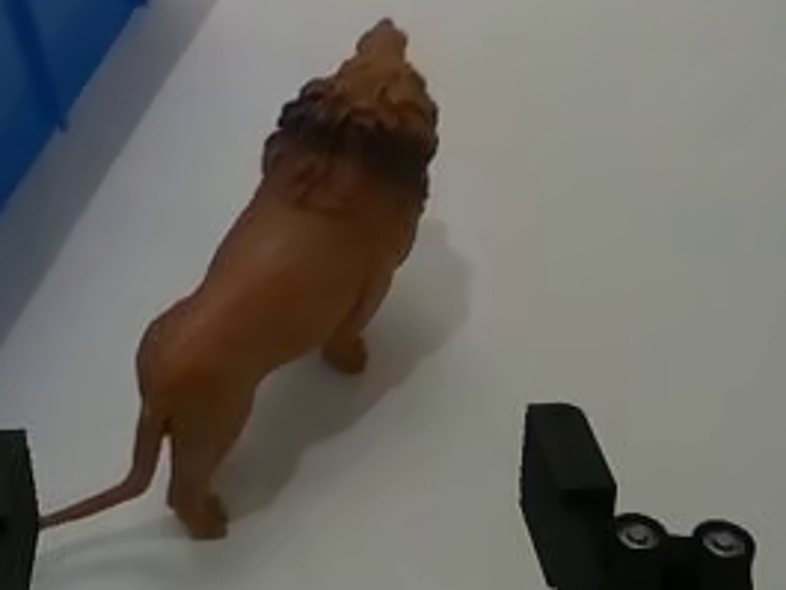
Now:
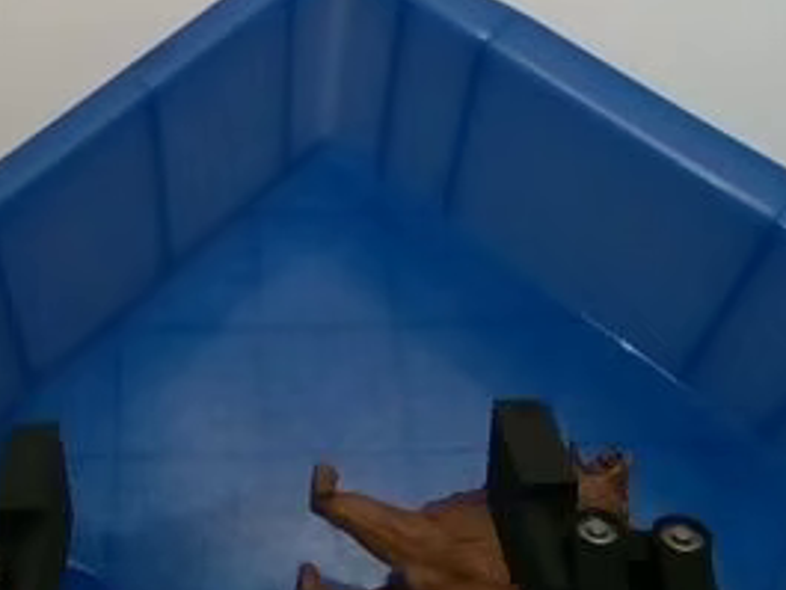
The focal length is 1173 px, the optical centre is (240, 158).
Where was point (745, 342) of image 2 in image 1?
out of view
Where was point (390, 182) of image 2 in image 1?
out of view
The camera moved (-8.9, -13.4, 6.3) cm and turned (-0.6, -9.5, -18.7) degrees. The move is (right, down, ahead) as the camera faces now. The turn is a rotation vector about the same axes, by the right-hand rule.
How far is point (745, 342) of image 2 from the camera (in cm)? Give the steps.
Same point in image 1: out of view, so can't triangulate
Depth by eye: about 26.6 cm
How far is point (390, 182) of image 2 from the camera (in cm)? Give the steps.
Same point in image 1: out of view, so can't triangulate
Depth by eye: about 32.5 cm
